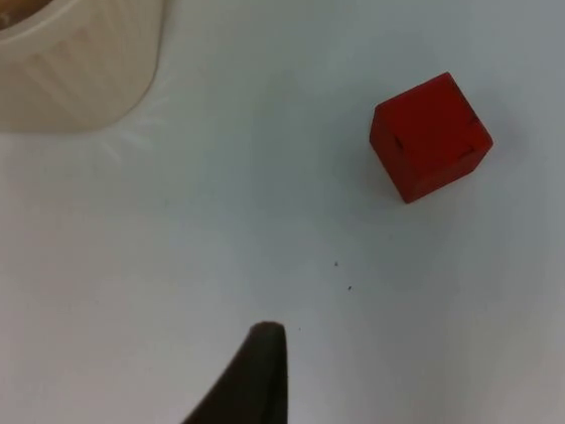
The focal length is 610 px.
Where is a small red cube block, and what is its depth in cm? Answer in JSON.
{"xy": [429, 139], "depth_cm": 34.3}
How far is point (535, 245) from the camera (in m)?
0.379
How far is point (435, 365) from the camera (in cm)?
35.7
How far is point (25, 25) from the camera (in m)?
0.283
